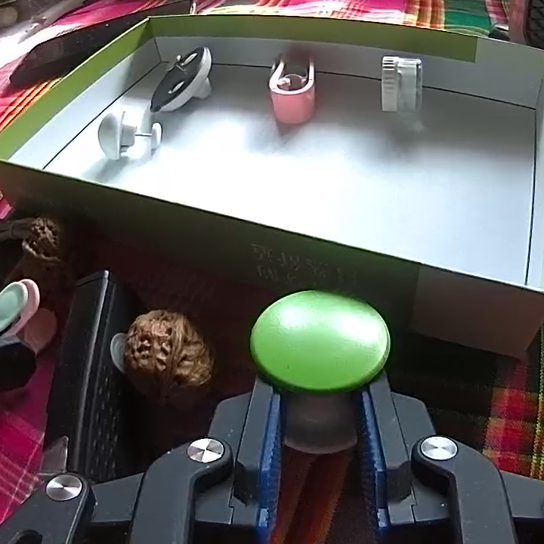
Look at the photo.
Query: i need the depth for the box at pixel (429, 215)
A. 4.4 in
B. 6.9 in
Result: B. 6.9 in
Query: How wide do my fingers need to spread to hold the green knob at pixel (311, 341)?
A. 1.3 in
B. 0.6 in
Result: A. 1.3 in
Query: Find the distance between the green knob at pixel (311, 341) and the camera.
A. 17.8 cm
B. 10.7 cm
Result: B. 10.7 cm
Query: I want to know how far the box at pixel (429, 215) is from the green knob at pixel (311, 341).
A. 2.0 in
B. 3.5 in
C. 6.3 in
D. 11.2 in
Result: B. 3.5 in
